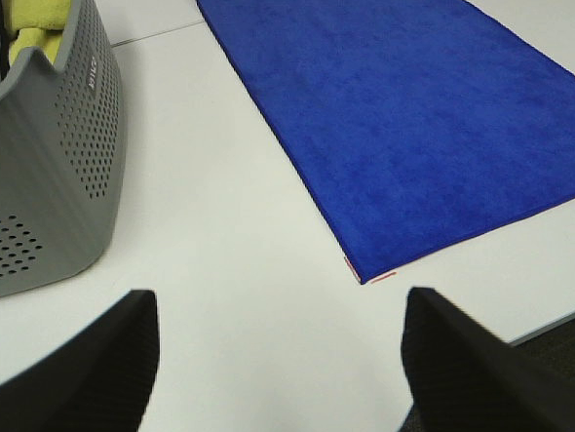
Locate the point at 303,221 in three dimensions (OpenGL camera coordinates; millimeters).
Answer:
(15, -6, -459)

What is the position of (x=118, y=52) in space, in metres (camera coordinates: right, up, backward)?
(-0.237, 0.229, -0.665)

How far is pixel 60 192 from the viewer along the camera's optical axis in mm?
371

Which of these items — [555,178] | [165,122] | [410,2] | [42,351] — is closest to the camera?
[42,351]

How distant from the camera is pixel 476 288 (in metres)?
0.404

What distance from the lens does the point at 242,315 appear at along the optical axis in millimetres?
405

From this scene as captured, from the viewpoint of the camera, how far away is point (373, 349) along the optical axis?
1.242ft

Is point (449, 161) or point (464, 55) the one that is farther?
point (464, 55)

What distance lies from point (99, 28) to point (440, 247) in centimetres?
43.3

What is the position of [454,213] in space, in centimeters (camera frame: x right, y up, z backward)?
(15.5, 0.3, -44.9)

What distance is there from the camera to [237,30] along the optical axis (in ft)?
2.193

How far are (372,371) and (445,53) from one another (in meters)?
0.416

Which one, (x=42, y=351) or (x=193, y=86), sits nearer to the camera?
(x=42, y=351)

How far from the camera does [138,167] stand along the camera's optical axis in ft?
1.716

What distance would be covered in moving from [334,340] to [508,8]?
53.2 cm

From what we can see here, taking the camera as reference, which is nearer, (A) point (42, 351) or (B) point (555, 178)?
(A) point (42, 351)

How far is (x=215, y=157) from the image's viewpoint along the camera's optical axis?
522 mm

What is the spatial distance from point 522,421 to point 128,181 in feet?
1.602

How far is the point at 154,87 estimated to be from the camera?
1.996 feet

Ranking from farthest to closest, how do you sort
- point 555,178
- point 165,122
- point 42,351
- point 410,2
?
point 410,2 → point 165,122 → point 555,178 → point 42,351

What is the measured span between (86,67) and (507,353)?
17.95 inches

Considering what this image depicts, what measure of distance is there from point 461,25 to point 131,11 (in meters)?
0.485

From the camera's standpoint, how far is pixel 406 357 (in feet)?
0.399
